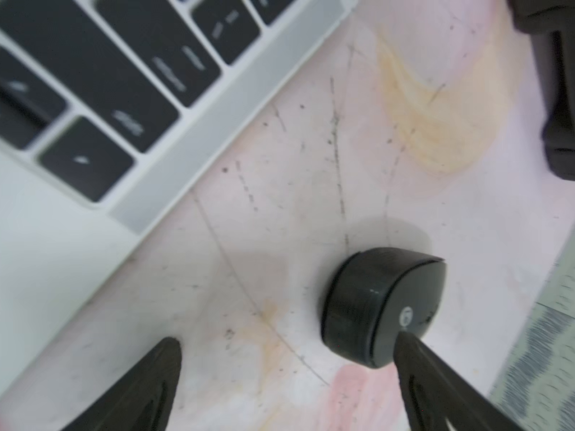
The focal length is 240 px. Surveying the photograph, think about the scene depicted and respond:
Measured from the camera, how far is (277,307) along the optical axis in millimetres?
121

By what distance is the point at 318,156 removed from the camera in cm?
11.2

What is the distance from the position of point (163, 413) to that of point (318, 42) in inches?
5.33

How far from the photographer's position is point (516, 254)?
0.827ft

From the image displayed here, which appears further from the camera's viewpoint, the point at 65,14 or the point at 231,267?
the point at 231,267

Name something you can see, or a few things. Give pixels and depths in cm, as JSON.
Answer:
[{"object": "slim silver laptop", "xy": [10, 231], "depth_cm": 6.2}, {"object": "tiny black wireless mouse receiver", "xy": [366, 305], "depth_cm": 11.4}, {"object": "pink floral tabletop", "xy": [279, 208], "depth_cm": 10.8}]

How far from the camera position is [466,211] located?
0.18m

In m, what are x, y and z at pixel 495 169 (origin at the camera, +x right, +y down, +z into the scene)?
(0.164, -0.034, 0.191)

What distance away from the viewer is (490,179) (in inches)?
7.51

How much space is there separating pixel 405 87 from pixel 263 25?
8.5 cm

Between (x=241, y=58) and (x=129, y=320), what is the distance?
0.10 m

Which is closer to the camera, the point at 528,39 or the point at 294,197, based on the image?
the point at 294,197

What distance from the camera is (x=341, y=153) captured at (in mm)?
117

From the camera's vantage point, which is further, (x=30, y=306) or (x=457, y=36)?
(x=457, y=36)

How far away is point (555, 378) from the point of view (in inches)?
13.20

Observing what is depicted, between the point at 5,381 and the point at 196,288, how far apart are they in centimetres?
5.5

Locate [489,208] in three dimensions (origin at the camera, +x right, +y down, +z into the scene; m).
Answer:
(0.167, -0.006, 0.201)

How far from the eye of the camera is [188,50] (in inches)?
2.79
